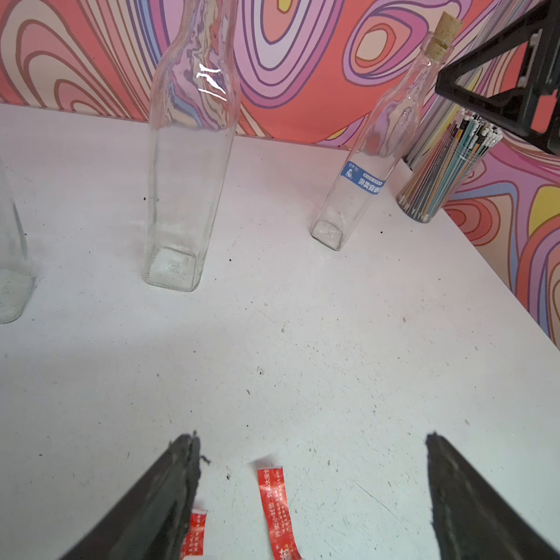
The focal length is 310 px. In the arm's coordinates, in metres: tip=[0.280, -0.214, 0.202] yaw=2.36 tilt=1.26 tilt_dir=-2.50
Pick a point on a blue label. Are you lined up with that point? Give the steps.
Blue label: at (362, 178)
Where the gripper would land if it went straight down: (197, 532)
Error right in the image: about 0.102 m
Error up in the image: about 0.311 m
Image right, in the arm's axes = (cos(yaw), sin(yaw)) = (cos(2.36), sin(2.36)) = (-0.710, 0.704)
Image up, in the arm's axes = (-sin(yaw), cos(yaw)) = (-0.704, -0.710)
Move = error right * image right + error up * image up = 0.102 * (-0.710, 0.704) + 0.311 * (-0.704, -0.710) = (-0.291, -0.149) m
Goal = tip + move = (0.280, -0.214) + (-0.291, -0.149) = (-0.011, -0.363) m
Distance to move = sqrt((-0.291)^2 + (-0.149)^2) = 0.327 m
Lined up (within 0.02 m)? 0.327 >= 0.02, so no
